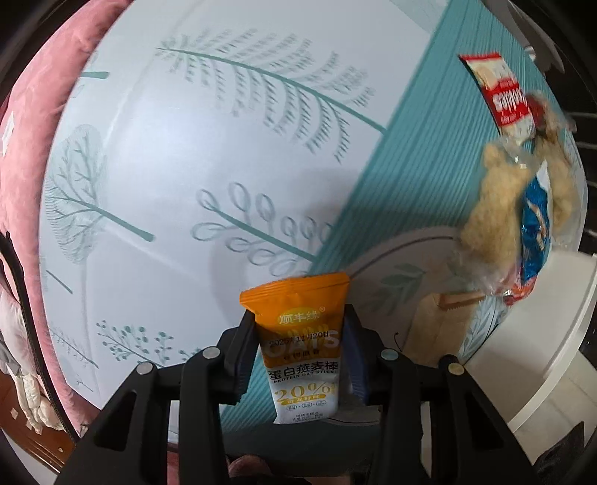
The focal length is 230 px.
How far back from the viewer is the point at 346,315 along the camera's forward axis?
0.105 m

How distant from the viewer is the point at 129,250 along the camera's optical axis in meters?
0.104

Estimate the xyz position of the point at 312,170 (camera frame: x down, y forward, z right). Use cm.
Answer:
(-3.8, 10.1, 0.7)

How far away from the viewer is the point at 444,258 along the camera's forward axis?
12.0 cm

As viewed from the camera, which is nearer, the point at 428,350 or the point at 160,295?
the point at 160,295

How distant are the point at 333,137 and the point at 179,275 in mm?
104

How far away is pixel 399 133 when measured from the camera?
0.097m

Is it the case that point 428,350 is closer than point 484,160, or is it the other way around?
point 484,160

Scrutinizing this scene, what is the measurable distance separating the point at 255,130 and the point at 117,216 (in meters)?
0.089

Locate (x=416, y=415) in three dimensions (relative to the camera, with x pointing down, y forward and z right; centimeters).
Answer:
(4.4, 4.5, 3.3)

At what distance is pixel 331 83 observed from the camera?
0.290 feet

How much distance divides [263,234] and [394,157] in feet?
0.249

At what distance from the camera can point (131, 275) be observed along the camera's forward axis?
10.8 centimetres

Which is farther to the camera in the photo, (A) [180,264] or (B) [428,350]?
(B) [428,350]

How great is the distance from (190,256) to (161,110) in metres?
0.079

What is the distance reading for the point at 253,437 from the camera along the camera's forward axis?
161 mm

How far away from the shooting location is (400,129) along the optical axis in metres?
0.097

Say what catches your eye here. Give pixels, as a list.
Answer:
- pink cushion (33, 123)
